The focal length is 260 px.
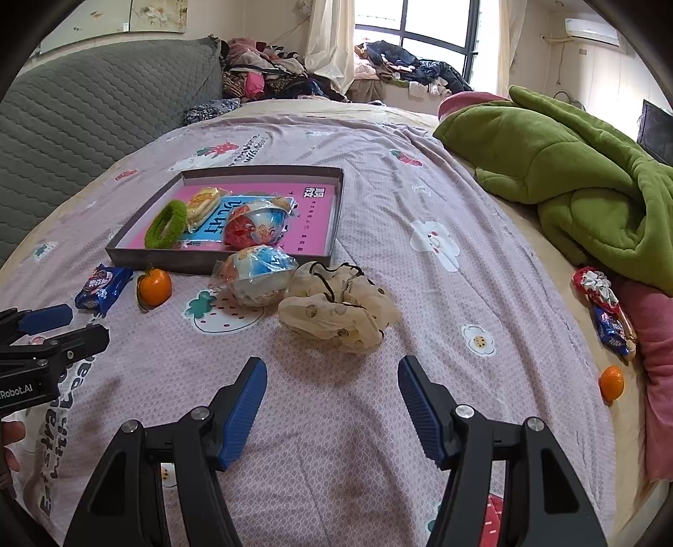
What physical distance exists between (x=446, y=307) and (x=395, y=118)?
1.097m

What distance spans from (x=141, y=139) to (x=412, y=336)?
1210 millimetres

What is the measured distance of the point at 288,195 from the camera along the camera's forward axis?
0.363 m

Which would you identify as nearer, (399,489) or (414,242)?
(399,489)

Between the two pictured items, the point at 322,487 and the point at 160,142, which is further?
the point at 160,142

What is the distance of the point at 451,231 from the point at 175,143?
794mm

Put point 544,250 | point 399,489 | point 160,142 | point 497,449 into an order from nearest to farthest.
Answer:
point 497,449 → point 399,489 → point 544,250 → point 160,142

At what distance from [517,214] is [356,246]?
38.7 cm

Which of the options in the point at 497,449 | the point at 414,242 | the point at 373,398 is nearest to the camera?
the point at 497,449

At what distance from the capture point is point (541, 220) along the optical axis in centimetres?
38.9

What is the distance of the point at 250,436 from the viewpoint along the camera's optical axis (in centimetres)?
14.3

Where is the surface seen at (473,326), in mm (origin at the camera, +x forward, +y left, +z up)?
(210, -127, -29)

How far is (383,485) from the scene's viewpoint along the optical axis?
4.94 inches

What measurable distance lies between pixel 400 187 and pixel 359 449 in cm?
38.8

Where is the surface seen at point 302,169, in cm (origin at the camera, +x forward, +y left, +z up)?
(38.0, 5.1, 20.1)

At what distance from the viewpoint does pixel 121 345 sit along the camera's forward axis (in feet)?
0.581

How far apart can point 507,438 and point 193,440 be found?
9.9 centimetres

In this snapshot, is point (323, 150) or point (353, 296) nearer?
point (353, 296)

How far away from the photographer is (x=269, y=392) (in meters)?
0.170

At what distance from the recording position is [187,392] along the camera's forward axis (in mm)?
157

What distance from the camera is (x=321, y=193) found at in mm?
368

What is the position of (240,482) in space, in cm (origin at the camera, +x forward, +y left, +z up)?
(12.0, 5.8, -11.6)

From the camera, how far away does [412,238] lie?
0.988ft
